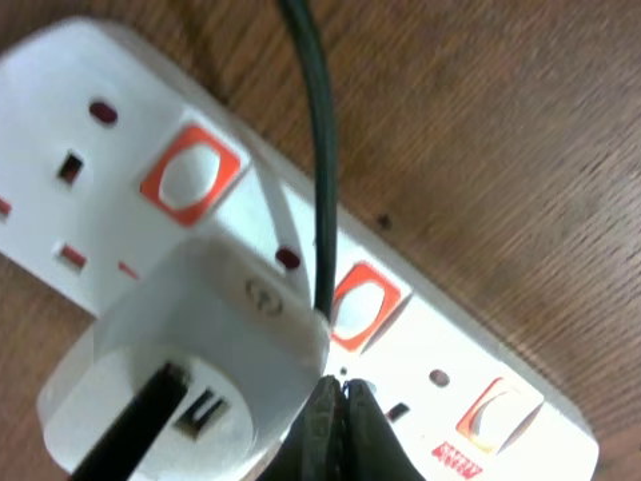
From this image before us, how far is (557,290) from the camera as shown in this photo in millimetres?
132

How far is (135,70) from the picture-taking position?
10.1cm

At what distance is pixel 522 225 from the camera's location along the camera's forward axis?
126 millimetres

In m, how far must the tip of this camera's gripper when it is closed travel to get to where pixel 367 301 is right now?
0.028

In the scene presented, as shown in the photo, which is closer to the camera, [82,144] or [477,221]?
[82,144]

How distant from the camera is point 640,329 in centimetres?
13.4

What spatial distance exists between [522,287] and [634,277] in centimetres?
3.4

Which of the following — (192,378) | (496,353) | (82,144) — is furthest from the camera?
(496,353)

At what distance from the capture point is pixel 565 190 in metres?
0.120

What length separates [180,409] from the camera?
0.294ft

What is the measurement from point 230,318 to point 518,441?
9.9 cm

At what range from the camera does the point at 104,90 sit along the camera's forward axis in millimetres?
101

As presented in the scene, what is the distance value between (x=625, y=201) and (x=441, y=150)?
5.5 centimetres

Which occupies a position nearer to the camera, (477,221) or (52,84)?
(52,84)

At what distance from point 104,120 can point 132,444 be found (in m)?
0.071

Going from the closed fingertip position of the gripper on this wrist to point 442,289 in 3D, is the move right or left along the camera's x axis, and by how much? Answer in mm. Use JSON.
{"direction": "right", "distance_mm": 34}

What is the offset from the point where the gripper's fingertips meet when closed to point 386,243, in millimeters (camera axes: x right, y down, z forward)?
(15, -34, 38)

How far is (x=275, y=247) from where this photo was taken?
0.111 meters

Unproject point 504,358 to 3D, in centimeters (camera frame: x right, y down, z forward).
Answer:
(5.6, 3.6, 12.8)

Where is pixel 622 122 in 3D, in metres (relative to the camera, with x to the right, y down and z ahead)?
(0.081, -0.032, 0.111)

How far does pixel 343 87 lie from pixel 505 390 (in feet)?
0.322

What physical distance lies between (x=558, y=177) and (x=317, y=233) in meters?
0.073

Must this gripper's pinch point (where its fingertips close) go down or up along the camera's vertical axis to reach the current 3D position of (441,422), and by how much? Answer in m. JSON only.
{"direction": "down", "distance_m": 0.019}

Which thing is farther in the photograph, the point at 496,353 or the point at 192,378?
the point at 496,353

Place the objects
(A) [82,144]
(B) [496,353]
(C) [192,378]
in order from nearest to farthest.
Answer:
(C) [192,378] → (A) [82,144] → (B) [496,353]

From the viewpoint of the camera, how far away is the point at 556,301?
5.26 inches

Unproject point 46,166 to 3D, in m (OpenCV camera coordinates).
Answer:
(-0.066, -0.018, 0.109)
